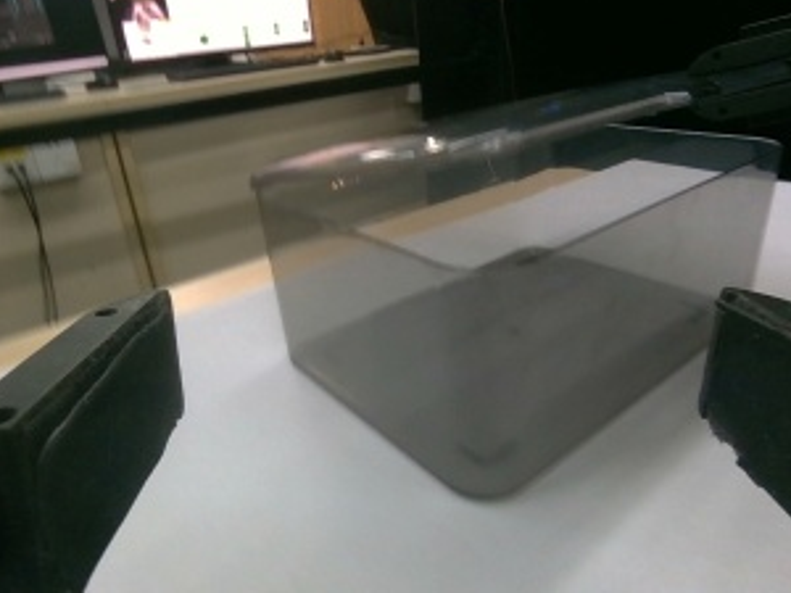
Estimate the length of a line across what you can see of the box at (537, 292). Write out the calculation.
True size ~ 25.5 cm
Endpoints: (288, 351), (762, 240)
Size in pixels = sqrt((762 - 288)**2 + (351 - 240)**2) = 487 px
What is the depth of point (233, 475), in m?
0.246
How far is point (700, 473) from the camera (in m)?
0.225
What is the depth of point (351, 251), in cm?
22.6
